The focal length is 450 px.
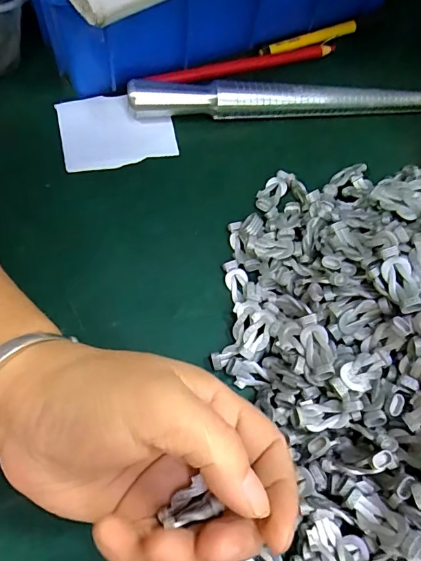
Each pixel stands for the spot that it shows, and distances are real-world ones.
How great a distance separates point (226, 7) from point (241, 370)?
22.5cm

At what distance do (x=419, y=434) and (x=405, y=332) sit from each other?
46 mm

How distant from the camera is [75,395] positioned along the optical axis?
0.15 meters

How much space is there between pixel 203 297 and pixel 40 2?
186 mm

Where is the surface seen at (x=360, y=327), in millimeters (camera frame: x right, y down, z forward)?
(79, 25, 235)

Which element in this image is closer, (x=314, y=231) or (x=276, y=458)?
(x=276, y=458)

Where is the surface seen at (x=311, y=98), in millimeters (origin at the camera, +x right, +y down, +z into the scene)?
(70, -126, 310)

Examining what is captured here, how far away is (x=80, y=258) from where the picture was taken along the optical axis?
0.913 ft

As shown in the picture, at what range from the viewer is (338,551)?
0.20m

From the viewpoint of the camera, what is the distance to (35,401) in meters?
0.16

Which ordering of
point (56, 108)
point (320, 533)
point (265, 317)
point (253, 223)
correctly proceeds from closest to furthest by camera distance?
point (320, 533) → point (265, 317) → point (253, 223) → point (56, 108)

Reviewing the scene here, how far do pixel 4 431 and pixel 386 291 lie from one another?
0.18m

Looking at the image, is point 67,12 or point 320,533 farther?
point 67,12

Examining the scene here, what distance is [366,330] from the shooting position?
0.774 ft

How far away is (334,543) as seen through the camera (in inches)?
8.06

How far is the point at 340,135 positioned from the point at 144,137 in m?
0.14

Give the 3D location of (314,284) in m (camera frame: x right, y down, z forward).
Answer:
(0.056, 0.002, 0.239)

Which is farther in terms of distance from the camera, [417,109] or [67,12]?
[417,109]

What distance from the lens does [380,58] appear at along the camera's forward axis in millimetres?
355

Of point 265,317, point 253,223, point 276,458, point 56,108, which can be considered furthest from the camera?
point 56,108

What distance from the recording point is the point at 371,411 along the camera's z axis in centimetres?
21.0

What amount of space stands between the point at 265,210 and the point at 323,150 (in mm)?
65

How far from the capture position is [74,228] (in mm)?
283
